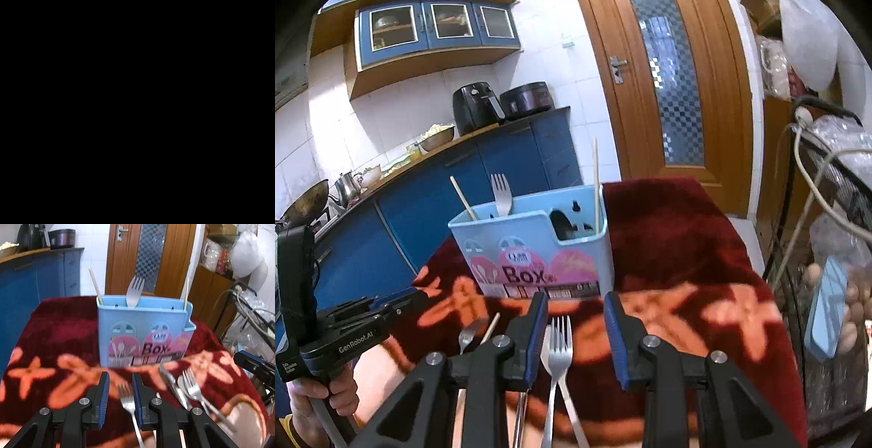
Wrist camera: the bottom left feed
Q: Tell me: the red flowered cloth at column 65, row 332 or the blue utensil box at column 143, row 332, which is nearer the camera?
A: The blue utensil box
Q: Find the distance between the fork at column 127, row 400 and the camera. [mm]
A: 174 millimeters
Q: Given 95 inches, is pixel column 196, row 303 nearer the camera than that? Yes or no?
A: Yes
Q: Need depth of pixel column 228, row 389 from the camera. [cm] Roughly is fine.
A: 22 centimeters
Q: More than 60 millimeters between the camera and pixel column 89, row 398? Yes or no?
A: Yes
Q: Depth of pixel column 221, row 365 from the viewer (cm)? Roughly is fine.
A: 28 centimeters
